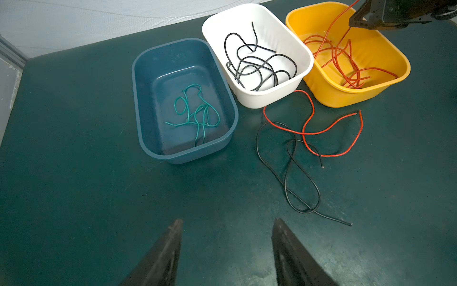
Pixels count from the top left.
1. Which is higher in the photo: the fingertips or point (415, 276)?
The fingertips.
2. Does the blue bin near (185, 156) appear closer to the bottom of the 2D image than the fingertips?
No.
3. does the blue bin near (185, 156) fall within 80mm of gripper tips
No.
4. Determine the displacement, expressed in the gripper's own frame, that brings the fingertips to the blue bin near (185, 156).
59mm left, 47mm down, 148mm forward.
